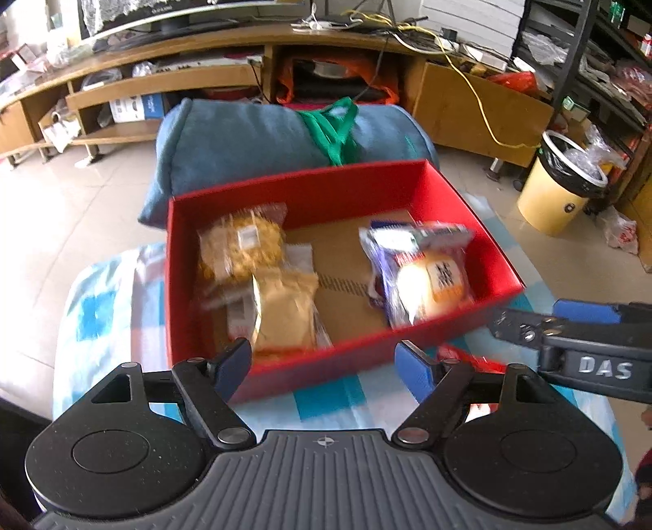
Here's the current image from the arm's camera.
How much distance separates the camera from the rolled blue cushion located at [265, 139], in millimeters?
The depth is 308 millimeters.
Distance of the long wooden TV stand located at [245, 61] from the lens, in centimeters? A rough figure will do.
It's about 60 centimeters away.
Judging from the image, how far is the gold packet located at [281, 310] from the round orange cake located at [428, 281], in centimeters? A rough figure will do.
Roughly 11 centimeters.
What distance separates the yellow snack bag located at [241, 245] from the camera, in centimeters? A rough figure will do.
25 centimeters, roughly.
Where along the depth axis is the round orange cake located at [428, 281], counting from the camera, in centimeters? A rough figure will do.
23 centimeters.
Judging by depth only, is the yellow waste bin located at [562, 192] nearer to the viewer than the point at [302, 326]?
No
